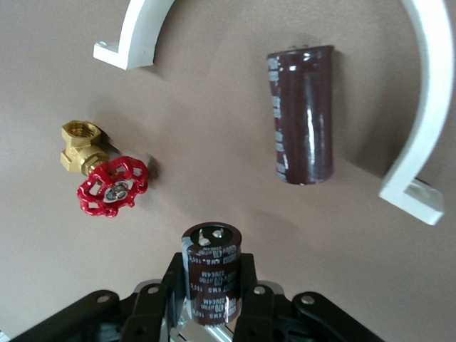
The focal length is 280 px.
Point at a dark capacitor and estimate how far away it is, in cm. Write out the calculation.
Pixel: (300, 73)
Edge pixels: (300, 48), (300, 184)
Span in the image = 184 - 48 = 136 px
Physical span ~ 6.1 cm
Depth = focal length * physical span / span in the image = 280 * 6.1 / 136 = 12.6 cm
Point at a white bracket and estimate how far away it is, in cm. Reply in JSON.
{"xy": [404, 192], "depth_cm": 12.1}
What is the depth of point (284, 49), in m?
0.140
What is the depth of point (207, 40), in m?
0.154
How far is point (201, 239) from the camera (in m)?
0.135
